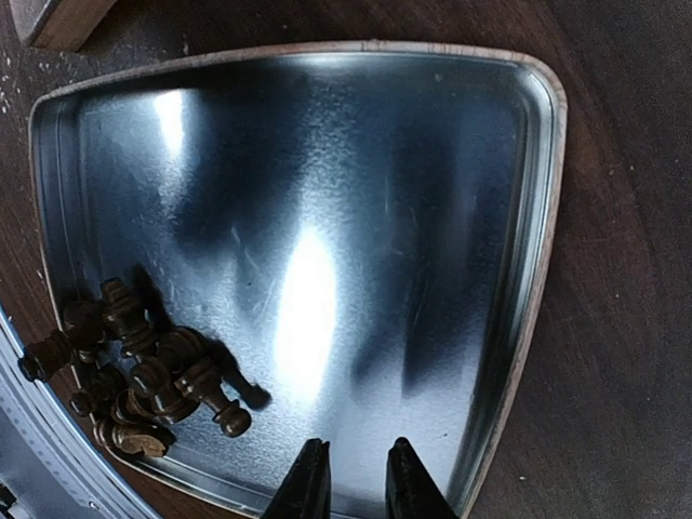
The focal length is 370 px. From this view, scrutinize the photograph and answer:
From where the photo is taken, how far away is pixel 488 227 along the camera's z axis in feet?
0.289

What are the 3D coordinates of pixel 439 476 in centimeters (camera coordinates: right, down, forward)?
(3.2, 8.0, 11.6)

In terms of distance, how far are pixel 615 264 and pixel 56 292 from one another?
0.640 ft

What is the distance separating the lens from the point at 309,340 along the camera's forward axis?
10.8 cm

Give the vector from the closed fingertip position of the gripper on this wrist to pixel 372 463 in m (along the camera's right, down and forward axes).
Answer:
(0.006, 0.021, 0.027)

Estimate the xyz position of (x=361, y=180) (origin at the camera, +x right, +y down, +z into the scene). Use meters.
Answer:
(0.003, -0.019, 0.091)

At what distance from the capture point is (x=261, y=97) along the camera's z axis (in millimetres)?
90

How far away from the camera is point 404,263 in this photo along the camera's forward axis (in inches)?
3.76

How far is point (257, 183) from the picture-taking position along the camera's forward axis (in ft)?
0.318

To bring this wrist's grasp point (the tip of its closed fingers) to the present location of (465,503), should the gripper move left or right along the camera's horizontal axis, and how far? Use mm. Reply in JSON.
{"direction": "right", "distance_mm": 40}

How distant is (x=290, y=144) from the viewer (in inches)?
3.62

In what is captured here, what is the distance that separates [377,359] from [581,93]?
0.306 feet

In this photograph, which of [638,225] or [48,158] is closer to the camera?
[638,225]

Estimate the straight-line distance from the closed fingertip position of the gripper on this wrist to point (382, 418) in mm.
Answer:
22

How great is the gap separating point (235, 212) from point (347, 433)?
8.1 cm

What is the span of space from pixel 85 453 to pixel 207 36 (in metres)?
0.255

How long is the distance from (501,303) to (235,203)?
78mm

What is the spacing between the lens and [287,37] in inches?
3.35

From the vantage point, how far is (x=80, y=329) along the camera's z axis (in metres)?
0.099

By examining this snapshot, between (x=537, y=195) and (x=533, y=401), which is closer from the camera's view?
(x=537, y=195)

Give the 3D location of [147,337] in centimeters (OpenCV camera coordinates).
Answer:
(-7.1, 2.8, 11.2)

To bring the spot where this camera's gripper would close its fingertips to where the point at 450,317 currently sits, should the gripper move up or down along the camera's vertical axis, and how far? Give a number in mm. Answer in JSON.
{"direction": "up", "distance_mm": 38}

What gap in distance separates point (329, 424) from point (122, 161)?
0.373 ft

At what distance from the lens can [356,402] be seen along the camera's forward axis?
112 millimetres
